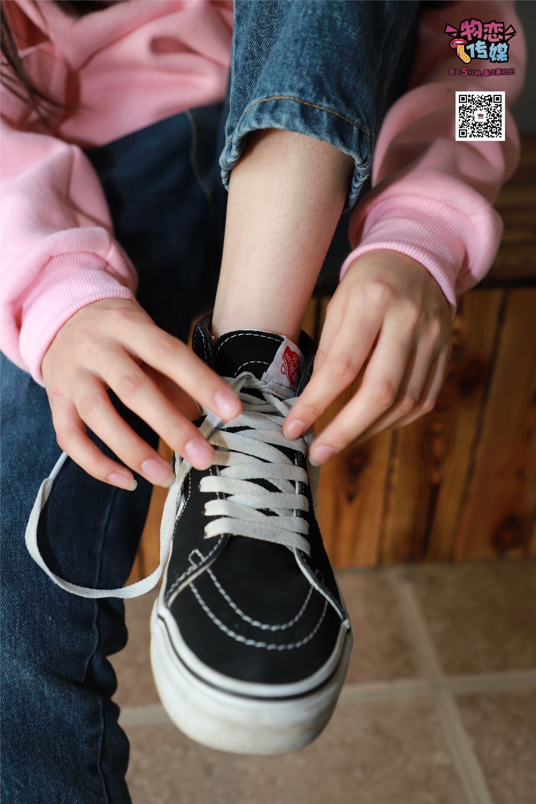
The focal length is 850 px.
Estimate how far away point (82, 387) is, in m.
0.449
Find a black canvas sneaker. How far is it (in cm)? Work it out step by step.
Pixel: (248, 569)
Opposite edges: (248, 752), (251, 331)
Span in pixels = √((251 - 248)² + (752 - 331)²) = 421 px
True span ≈ 21.0 cm
Distance from the camera = focal length × true span / span in pixels = 850 × 21.0 / 421 = 42.4 cm
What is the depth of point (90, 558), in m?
0.493
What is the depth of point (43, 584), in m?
0.463
